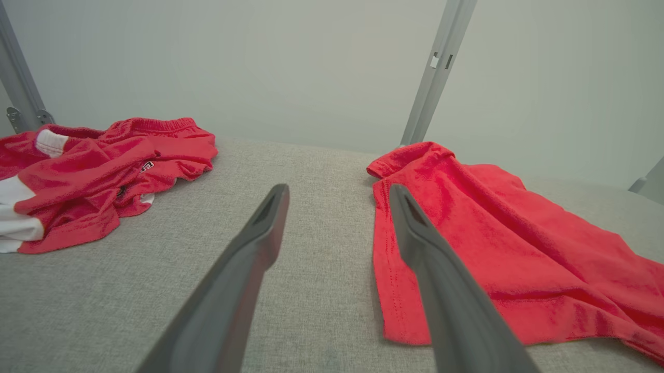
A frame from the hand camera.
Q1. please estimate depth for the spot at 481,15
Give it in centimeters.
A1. Somewhere near 49.6 cm.

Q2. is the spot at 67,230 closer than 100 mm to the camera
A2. No

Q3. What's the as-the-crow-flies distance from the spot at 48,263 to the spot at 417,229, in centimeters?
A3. My estimate is 26.3 cm.

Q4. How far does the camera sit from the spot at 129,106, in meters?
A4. I'd say 0.592 m.

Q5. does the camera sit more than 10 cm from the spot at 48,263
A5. Yes

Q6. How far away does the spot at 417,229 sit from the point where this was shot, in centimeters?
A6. I'd estimate 8.3 cm.

